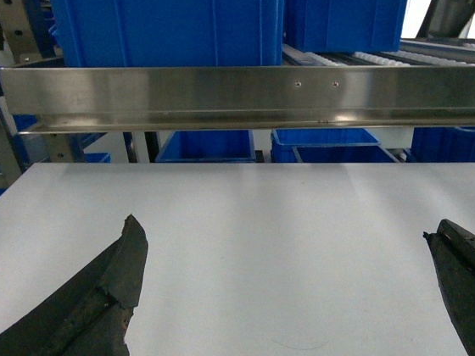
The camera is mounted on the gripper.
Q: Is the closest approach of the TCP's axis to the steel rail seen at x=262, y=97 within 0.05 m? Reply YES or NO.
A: NO
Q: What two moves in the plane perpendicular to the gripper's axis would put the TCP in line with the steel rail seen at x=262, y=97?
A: left: 0.8 cm, then down: 11.6 cm
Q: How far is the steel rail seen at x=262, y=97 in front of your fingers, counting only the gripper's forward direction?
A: 42.8 cm
